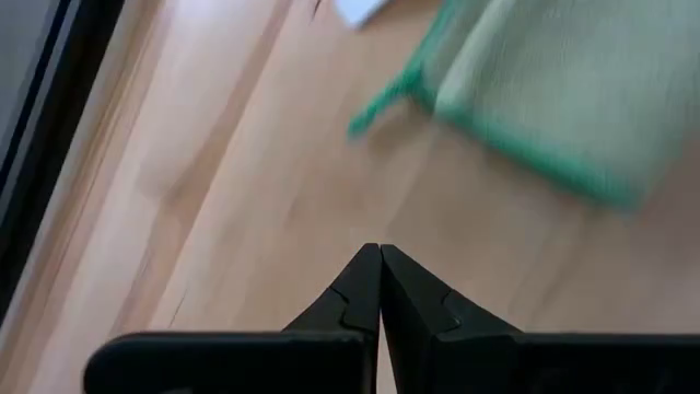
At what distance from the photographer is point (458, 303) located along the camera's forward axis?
6.8 centimetres

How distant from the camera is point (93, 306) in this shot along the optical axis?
0.191 m

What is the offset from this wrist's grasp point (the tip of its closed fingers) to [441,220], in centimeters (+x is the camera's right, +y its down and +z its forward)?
(2.6, -1.1, 3.4)

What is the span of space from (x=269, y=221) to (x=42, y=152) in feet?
0.448

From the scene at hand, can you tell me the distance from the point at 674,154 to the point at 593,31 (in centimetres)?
5.2

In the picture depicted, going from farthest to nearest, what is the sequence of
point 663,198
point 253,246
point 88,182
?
point 88,182 > point 253,246 > point 663,198

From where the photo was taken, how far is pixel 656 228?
124 mm

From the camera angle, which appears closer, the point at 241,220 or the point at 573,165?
the point at 573,165

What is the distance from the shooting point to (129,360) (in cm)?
3.5

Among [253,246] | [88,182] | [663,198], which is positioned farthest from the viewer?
[88,182]

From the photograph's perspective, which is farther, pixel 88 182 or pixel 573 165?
pixel 88 182

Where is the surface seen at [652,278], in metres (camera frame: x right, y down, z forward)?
(0.106, 0.028, 0.124)

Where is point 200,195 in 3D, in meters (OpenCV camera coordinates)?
(-0.074, -0.002, 0.173)

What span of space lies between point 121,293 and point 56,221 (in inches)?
2.38

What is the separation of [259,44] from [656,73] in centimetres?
15.8

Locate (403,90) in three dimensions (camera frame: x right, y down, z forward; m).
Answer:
(0.021, -0.045, 0.146)

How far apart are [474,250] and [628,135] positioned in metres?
0.068

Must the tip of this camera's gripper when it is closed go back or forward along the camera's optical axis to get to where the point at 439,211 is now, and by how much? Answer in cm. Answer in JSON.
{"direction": "forward", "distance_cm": 3.4}

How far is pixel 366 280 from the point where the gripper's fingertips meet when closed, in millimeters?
32

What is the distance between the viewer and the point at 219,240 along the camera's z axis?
0.558 feet

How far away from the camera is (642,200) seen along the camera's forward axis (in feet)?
0.410

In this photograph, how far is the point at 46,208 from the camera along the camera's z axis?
201mm

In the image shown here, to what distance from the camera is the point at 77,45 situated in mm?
180

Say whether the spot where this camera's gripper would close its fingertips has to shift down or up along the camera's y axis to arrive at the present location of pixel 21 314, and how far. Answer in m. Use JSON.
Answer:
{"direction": "down", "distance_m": 0.048}

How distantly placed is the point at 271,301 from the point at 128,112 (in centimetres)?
12.5

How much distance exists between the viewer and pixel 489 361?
0.041 m

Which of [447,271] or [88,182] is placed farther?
[88,182]
